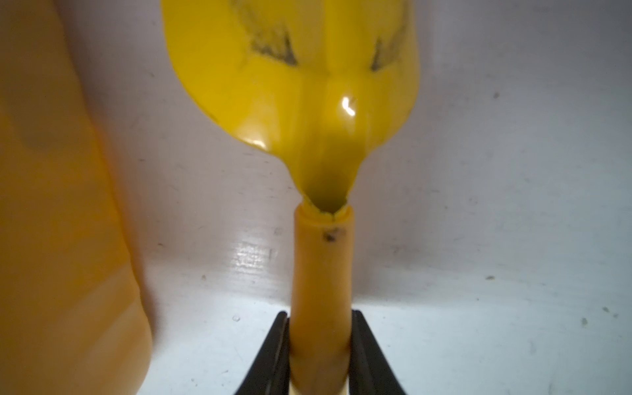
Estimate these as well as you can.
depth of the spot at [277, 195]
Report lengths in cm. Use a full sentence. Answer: The spot at [277, 195] is at a depth of 8.9 cm.
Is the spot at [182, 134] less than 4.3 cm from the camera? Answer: No.
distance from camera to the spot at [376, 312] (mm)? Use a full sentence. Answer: The spot at [376, 312] sits 107 mm from the camera.
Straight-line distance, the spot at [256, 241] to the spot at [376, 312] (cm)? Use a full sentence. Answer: distance from the spot at [256, 241] to the spot at [376, 312] is roughly 6.6 cm
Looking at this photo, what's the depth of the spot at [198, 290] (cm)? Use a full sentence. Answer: The spot at [198, 290] appears at a camera distance of 10.2 cm.
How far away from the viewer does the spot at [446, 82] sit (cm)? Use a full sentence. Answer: Relative to the camera, the spot at [446, 82] sits at a depth of 7.8 cm.
